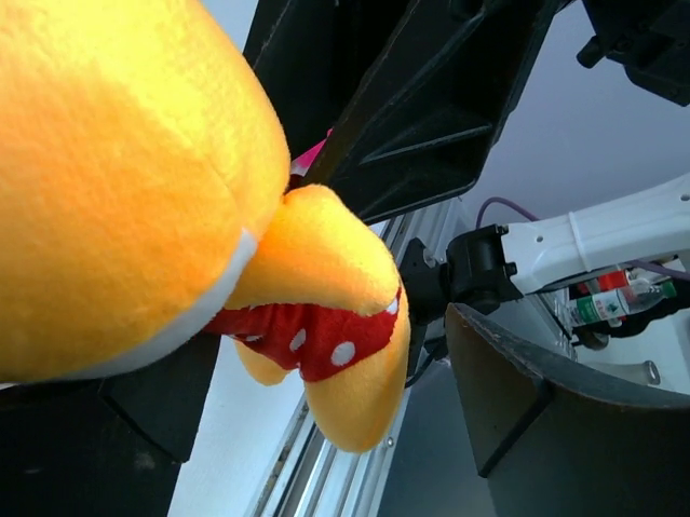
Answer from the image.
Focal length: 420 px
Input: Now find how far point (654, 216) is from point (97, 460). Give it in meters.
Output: 0.435 meters.
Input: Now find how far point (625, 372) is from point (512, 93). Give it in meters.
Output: 0.791 meters.
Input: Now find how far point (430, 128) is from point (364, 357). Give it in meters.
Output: 0.072 meters.
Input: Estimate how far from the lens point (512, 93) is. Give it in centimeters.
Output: 12.6 centimeters.
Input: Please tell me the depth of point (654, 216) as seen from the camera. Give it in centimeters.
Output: 36.5 centimeters.
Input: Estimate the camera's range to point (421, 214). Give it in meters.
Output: 0.662 meters.
